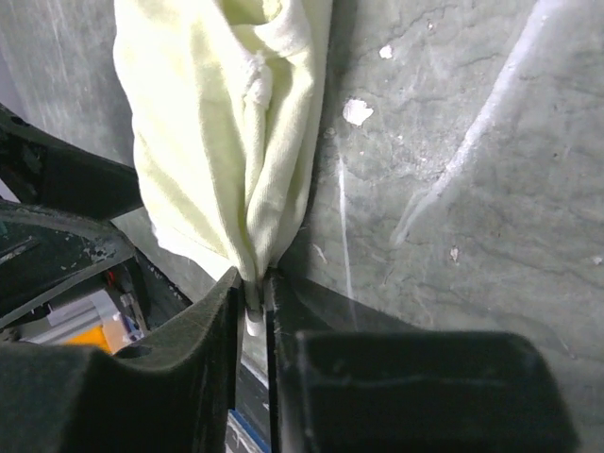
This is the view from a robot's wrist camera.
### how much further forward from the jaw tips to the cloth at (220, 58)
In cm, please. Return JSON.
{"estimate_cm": 1.4}

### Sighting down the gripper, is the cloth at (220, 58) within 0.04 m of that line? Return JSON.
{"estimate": false}

